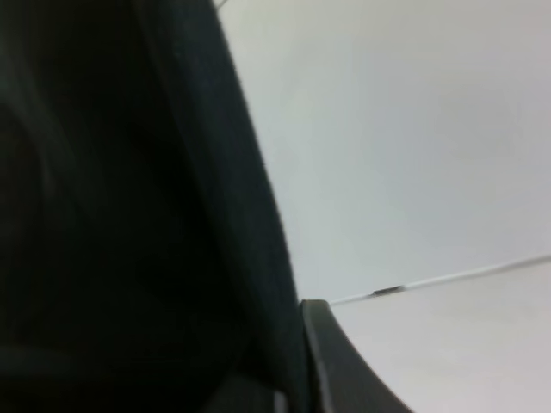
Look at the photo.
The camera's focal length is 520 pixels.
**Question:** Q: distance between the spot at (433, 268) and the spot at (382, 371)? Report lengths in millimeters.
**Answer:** 161 millimetres.

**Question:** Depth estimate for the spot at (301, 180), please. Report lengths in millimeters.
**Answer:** 655 millimetres.

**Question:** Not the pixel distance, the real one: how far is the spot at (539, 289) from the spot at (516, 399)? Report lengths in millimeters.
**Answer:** 118 millimetres.

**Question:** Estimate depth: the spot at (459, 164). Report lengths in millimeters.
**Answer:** 508 millimetres.

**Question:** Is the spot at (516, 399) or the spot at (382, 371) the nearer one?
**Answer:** The spot at (516, 399).

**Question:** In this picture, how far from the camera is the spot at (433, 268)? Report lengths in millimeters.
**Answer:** 560 millimetres.

